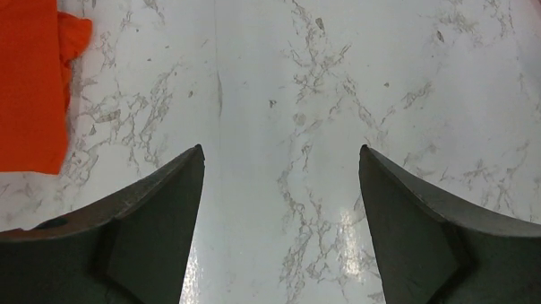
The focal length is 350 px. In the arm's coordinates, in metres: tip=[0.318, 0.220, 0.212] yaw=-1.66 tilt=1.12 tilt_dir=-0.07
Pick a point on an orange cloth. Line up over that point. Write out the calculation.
Orange cloth: at (42, 39)
Spot straight below the gripper: (289, 181)
Error right in the picture ≈ -0.239 m
Error up in the picture ≈ 0.135 m
Picture right, in the arm's axes = (cos(yaw), sin(yaw)) = (cos(-1.66), sin(-1.66)) = (-0.089, -0.996)
Picture up, in the arm's axes = (-sin(yaw), cos(yaw)) = (0.996, -0.089)
Move = error right × picture right + error up × picture up = -0.239 × (-0.089, -0.996) + 0.135 × (0.996, -0.089) = (0.156, 0.226) m
Target = tip + move = (0.318, 0.220) + (0.156, 0.226) = (0.474, 0.446) m
Length of the move = √(0.156² + 0.226²) = 0.275 m
Lined up before moving (within 0.02 m)? 0.275 ≥ 0.02, so no
